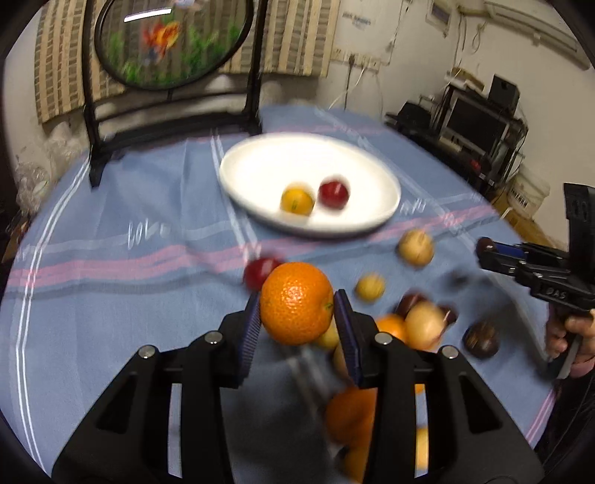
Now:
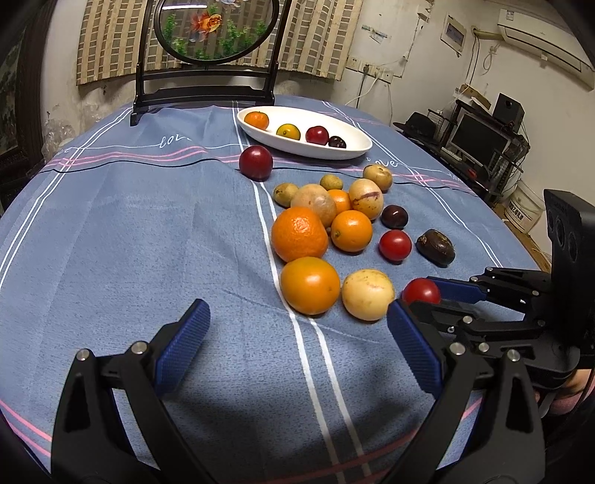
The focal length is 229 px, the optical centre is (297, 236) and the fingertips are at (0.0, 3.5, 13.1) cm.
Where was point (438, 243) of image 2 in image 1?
[486, 341]
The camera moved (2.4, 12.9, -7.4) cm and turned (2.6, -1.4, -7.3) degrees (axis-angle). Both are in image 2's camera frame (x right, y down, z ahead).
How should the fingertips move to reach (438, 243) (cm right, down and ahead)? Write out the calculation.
Match in image 1: (486, 341)
Lens distortion: too large to triangulate
Estimated depth ≈ 21.1 cm
Right of the camera ≈ 15.1 cm
Down from the camera ≈ 0.8 cm
Offset = (right, down, depth) − fingertips = (15.1, 0.8, 21.1) − (0.0, 3.5, 13.1) = (15.1, -2.7, 8.0) cm
Between the fingers? no
